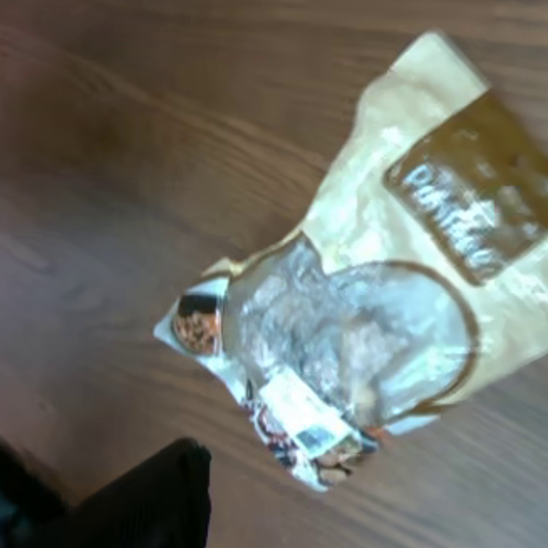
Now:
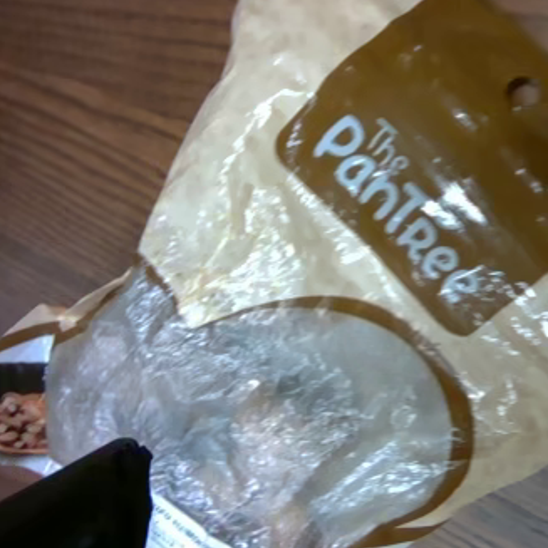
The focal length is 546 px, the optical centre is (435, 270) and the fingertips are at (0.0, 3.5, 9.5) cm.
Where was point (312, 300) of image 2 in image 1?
[395, 262]
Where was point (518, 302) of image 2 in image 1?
[509, 270]
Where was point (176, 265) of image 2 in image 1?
[322, 238]
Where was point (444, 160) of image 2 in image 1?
[473, 191]
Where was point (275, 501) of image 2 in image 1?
[361, 381]
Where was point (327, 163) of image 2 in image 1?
[410, 189]
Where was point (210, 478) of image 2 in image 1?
[325, 364]
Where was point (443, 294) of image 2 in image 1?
[468, 263]
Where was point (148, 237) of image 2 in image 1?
[306, 221]
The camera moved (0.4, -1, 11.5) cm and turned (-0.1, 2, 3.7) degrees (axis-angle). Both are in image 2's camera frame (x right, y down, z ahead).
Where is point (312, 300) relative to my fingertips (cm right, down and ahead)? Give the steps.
In image 1: (395, 262)
Lens distortion: small
With the camera's turn undone = (395, 262) rotated by (0.1, -2, -3.7) degrees = (375, 264)
Disparity in x = 375 - 312 = 63 px
Pixels from centre = 375 - 435 = -60 px
Depth = (focal length * move right - pixels from centre * move ahead) / disparity = (546 * 0.4 - (-60) * 11.5) / 63 = (218.4 - (-690)) / 63 = 908.4 / 63 = 14.4 cm
Right of the camera = (x - centre x) * depth / focal length = (312 - 435) * 14.4 / 546 = -3.2 cm
Down from the camera = (y - centre y) * depth / focal length = (300 - 270) * 14.4 / 546 = 0.8 cm
From the fingertips = (right, down, depth) - fingertips = (-3.2, 0.8, 14.4) - (0.0, 3.5, 9.5) = (-3.2, -2.7, 4.9) cm
Between the fingers? no
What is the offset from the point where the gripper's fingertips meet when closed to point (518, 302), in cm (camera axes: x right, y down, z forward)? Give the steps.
In image 1: (509, 270)
Lens distortion: small
With the camera's turn undone = (509, 270) rotated by (0.1, -2, -3.7) degrees = (490, 265)
Disparity in y = 265 - 302 = -37 px
Pixels from centre = 265 - 270 = -5 px
Depth = (focal length * move down - pixels from centre * move ahead) / disparity = (546 * (-1) - (-5) * 11.5) / (-37) = (-546 - (-57.5)) / (-37) = -488.5 / (-37) = 13.2 cm
Right of the camera = (x - centre x) * depth / focal length = (518 - 435) * 13.2 / 546 = 2.0 cm
Down from the camera = (y - centre y) * depth / focal length = (302 - 270) * 13.2 / 546 = 0.8 cm
From the fingertips = (right, down, depth) - fingertips = (2.0, 0.8, 13.2) - (0.0, 3.5, 9.5) = (2.0, -2.7, 3.7) cm
Between the fingers? no
